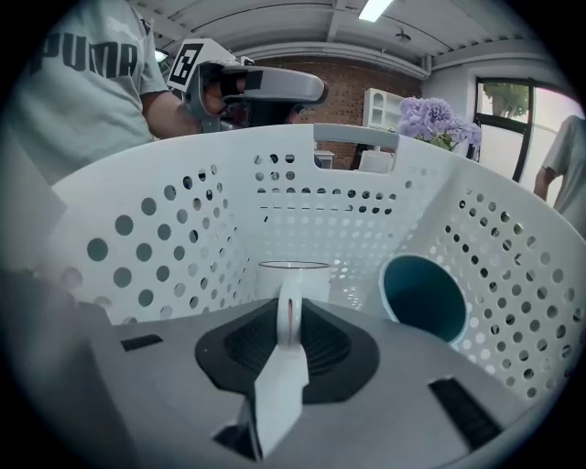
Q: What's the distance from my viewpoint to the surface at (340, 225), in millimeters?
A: 152 millimeters.
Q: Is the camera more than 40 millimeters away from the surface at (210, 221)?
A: Yes.
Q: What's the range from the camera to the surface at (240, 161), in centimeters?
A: 12.0 centimeters.
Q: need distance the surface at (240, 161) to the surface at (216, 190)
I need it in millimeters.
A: 38 millimeters.
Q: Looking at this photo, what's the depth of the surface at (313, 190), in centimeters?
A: 13.4 centimeters.
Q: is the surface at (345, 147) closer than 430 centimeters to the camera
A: Yes.
